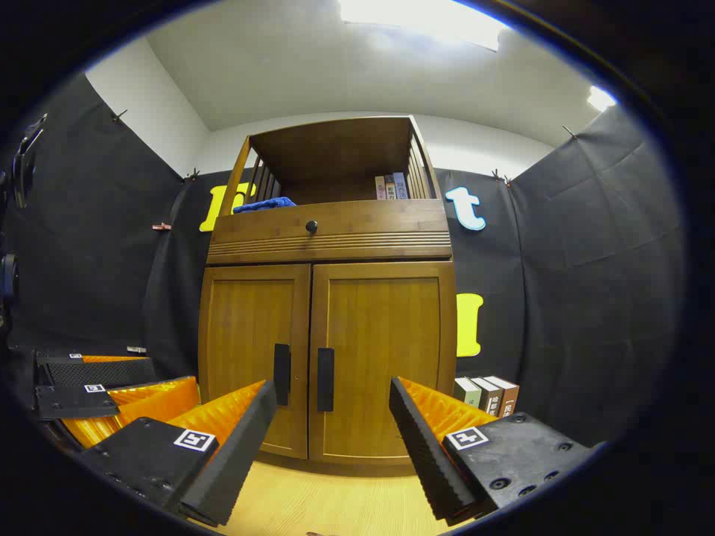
Looking through the camera, the point at (459,204) is about 110 cm away.
Between the point at (391,303) and the point at (165,157), the one that comes first in depth is the point at (391,303).
The scene depth at the point at (339,196) is 98 cm.
Comparing the point at (299,333) with the point at (509,179), the object at greater depth is the point at (509,179).
The vector from the point at (391,303) to the point at (360,420) has a length of 28 cm.
The distance between the lens and the point at (360,420) is 38 cm.
